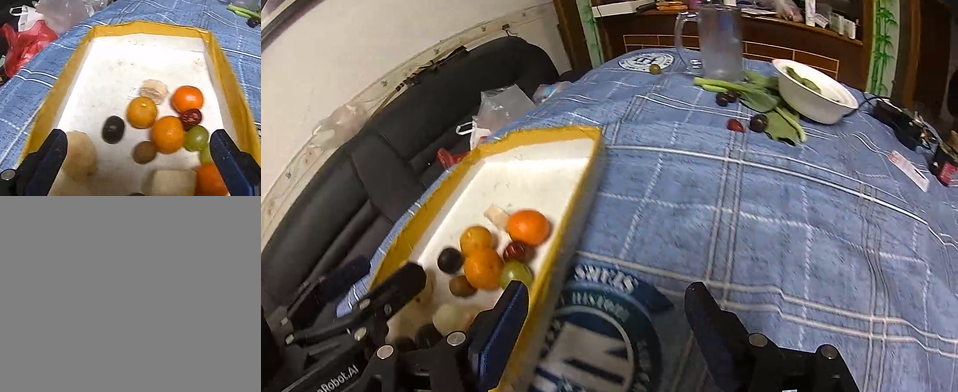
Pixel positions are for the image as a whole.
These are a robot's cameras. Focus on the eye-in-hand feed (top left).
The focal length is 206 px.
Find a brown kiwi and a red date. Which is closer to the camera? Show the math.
Brown kiwi: at (144, 152), depth ≈ 17.3 cm
Red date: at (191, 116), depth ≈ 19.8 cm
Compare the depths: 17.3 < 19.8
Closer: brown kiwi
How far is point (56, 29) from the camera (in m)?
0.67
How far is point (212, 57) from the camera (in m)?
0.28
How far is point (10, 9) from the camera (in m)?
0.75
